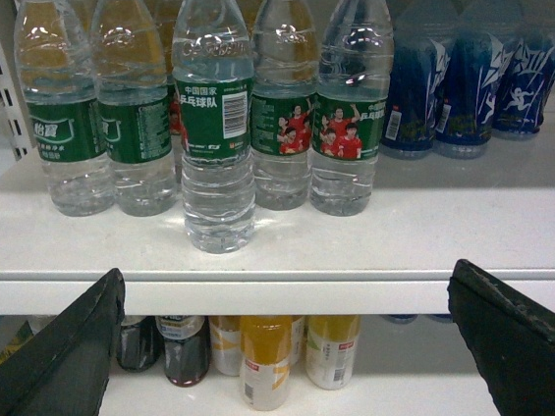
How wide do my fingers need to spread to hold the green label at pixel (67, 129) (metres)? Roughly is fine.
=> Just about 0.06 metres.
